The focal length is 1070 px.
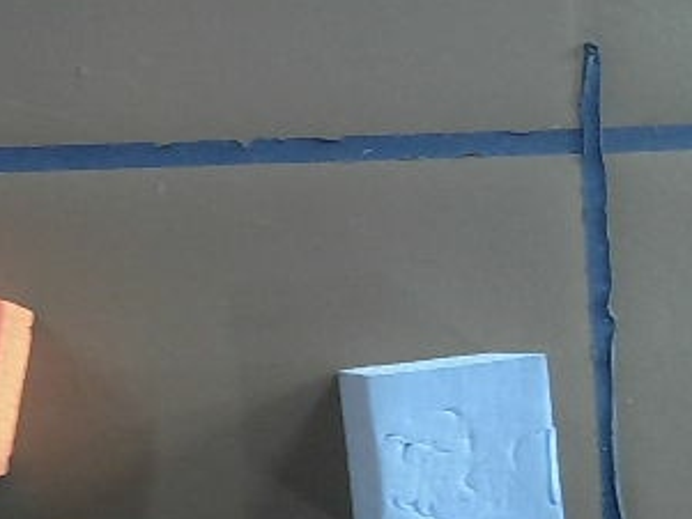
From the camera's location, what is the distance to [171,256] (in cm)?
39.4

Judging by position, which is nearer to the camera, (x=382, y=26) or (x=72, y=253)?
(x=72, y=253)

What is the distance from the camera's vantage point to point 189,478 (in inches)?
15.26

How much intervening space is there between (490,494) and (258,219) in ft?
0.43

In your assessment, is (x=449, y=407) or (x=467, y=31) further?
(x=467, y=31)

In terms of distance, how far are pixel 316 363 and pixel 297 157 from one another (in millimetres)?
78

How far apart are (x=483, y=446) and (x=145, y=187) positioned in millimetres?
155

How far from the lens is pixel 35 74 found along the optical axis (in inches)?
15.48

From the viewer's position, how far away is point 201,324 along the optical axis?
39.4 centimetres

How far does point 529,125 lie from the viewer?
421 mm

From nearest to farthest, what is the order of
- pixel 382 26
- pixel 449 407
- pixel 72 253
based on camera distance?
pixel 449 407 → pixel 72 253 → pixel 382 26

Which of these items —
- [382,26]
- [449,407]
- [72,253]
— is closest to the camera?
[449,407]

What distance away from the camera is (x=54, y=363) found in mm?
384

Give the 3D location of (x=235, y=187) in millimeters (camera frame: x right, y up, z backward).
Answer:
(-41, 27, -401)

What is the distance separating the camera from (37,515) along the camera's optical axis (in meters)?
0.38

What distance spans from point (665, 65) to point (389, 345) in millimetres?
154

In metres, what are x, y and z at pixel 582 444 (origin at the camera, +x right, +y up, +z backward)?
(0.089, -0.070, -0.412)

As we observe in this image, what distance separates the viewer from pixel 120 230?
1.287ft

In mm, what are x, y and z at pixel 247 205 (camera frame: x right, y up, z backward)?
(-37, 20, -401)

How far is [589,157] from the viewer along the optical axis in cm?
42.4

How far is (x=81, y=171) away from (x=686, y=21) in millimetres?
241

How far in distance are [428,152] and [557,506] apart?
0.14 metres
